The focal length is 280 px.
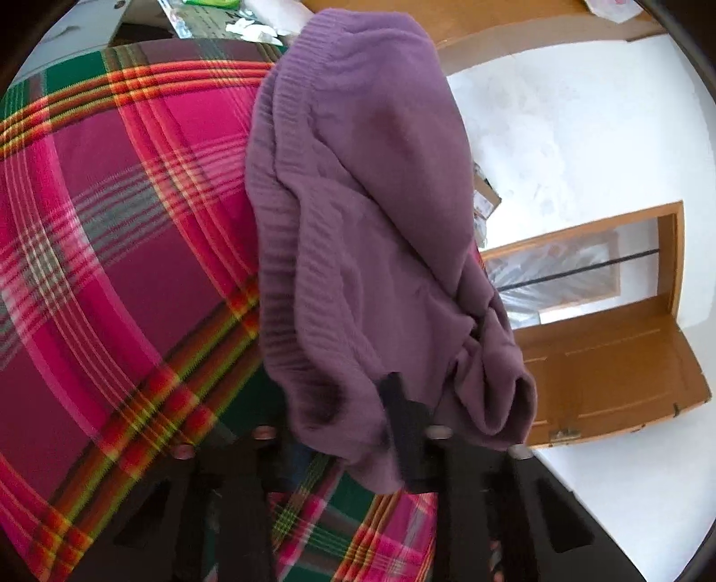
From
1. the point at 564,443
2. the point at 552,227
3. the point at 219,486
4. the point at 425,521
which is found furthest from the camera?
the point at 552,227

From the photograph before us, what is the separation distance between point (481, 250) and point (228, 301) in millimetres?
1578

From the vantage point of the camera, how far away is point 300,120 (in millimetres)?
139

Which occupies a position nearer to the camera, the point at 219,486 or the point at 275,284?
the point at 219,486

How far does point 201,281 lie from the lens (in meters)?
0.098

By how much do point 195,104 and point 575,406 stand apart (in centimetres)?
177.1

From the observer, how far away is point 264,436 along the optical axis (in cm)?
7.9

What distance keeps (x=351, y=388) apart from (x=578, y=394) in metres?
1.713

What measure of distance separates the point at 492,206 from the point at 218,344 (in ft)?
4.494

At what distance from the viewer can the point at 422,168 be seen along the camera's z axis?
154mm

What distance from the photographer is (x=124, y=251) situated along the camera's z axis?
2.83 inches

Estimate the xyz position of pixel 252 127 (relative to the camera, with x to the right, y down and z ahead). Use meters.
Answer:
(-0.060, -0.104, 0.127)

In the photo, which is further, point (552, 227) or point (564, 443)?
point (552, 227)

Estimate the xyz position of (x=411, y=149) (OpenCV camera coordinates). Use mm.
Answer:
(34, -99, 149)

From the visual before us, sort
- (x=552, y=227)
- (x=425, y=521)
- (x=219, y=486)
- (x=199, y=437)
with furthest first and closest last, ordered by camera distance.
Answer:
(x=552, y=227), (x=425, y=521), (x=199, y=437), (x=219, y=486)

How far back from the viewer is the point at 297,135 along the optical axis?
0.137 m

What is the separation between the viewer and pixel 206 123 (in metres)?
0.104

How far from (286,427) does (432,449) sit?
0.049 metres

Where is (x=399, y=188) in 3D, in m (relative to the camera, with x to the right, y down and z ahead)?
(0.027, -0.076, 0.163)

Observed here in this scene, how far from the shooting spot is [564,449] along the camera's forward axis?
106.4cm

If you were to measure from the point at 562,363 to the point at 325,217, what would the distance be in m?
1.896

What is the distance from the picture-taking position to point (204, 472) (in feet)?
0.200

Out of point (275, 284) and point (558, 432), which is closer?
point (275, 284)
